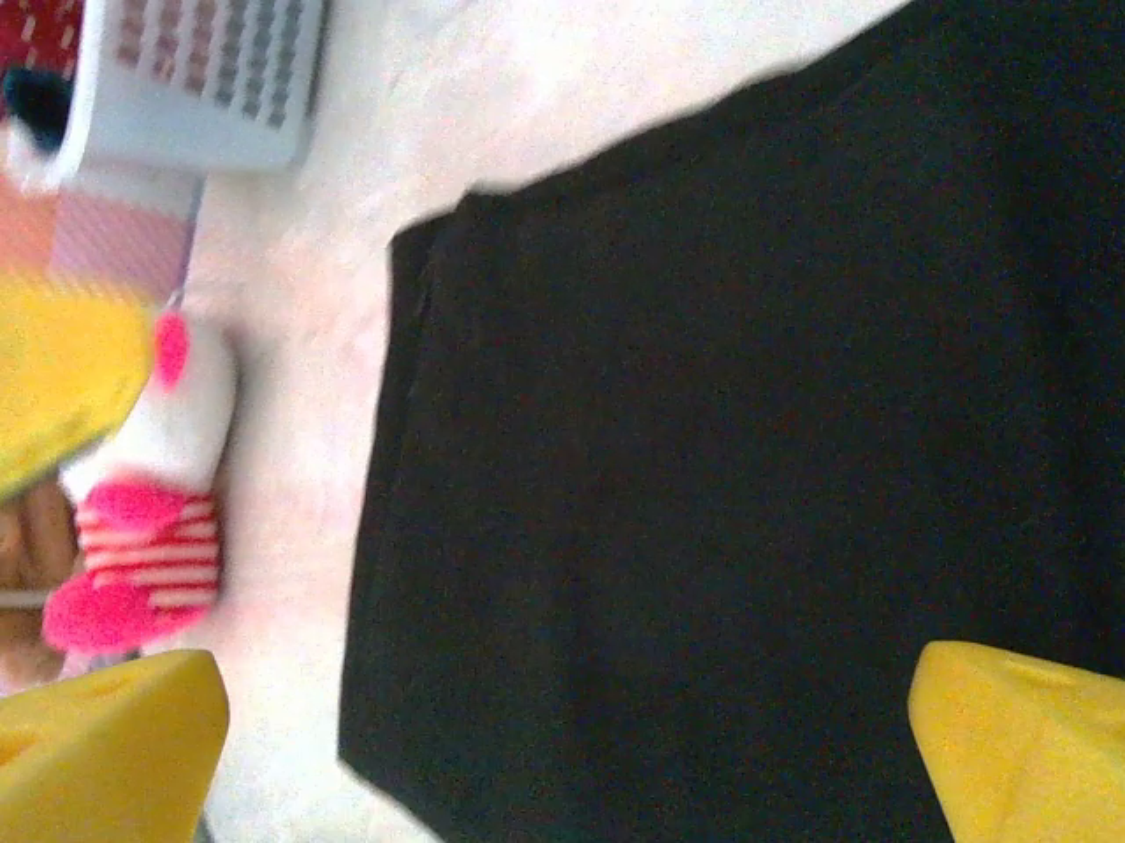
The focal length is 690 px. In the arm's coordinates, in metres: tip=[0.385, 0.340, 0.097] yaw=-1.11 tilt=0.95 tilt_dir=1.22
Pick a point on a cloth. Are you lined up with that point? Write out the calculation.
Cloth: at (751, 396)
Spot straight below the gripper: (805, 632)
Gap right in the image ≈ -0.009 m
Gap up in the image ≈ 0.052 m
Image right, in the arm's axes = (cos(yaw), sin(yaw)) = (cos(-1.11), sin(-1.11)) = (0.445, -0.896)
Image up, in the arm's axes = (-sin(yaw), cos(yaw)) = (0.896, 0.445)
Move = gap right × image right + gap up × image up = -0.009 × (0.445, -0.896) + 0.052 × (0.896, 0.445) = (0.043, 0.031) m
New position = tip + move = (0.385, 0.340) + (0.043, 0.031) = (0.428, 0.371) m
Distance to move = √(0.043² + 0.031²) = 0.053 m
Lined up (within 0.02 m)? 0.053 ≥ 0.02, so no
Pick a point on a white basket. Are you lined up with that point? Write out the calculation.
White basket: at (197, 86)
Spot straight below the gripper: (805, 632)
Gap right in the image ≈ -0.243 m
Gap up in the image ≈ 0.224 m
Image right, in the arm's axes = (cos(yaw), sin(yaw)) = (cos(-1.11), sin(-1.11)) = (0.445, -0.896)
Image up, in the arm's axes = (-sin(yaw), cos(yaw)) = (0.896, 0.445)
Move = gap right × image right + gap up × image up = -0.243 × (0.445, -0.896) + 0.224 × (0.896, 0.445) = (0.093, 0.317) m
New position = tip + move = (0.385, 0.340) + (0.093, 0.317) = (0.478, 0.657) m
Distance to move = √(0.093² + 0.317²) = 0.330 m
Lined up (within 0.02 m)? 0.330 ≥ 0.02, so no
